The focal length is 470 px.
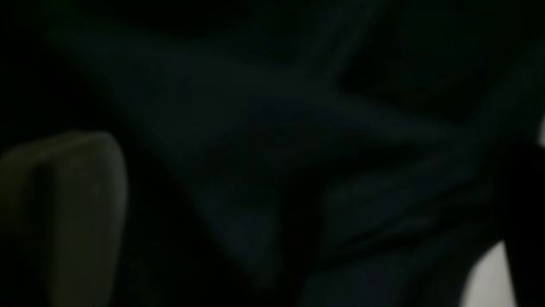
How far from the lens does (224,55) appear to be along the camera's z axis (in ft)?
0.534

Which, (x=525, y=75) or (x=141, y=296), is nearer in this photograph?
(x=141, y=296)

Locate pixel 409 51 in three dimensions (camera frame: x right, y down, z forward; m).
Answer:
(0.063, -0.046, 0.219)

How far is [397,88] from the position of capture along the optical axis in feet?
0.711

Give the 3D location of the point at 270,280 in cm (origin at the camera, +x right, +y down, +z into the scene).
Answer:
(-0.1, 5.0, 17.9)

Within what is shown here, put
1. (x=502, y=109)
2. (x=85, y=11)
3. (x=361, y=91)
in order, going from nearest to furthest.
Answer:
(x=85, y=11) → (x=361, y=91) → (x=502, y=109)

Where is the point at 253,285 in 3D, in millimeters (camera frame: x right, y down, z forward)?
(-7, 50, 174)

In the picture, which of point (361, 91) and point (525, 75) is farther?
point (525, 75)

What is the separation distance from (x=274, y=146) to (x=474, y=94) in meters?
0.148

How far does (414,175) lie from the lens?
0.222 metres

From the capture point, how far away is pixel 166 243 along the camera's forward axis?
15.3cm

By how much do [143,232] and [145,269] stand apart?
0.040 ft

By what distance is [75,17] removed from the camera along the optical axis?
0.127 m

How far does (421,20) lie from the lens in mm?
222

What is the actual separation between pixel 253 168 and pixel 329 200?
4.6cm

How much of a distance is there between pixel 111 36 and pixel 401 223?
6.06 inches

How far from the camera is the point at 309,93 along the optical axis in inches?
6.66

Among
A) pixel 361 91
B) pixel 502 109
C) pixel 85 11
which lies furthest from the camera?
pixel 502 109

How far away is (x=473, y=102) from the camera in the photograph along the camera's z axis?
0.253 metres

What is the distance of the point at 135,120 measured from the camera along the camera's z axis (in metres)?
0.122

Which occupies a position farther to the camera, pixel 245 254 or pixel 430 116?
pixel 430 116

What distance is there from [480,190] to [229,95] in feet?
0.568

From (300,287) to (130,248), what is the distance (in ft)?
0.245
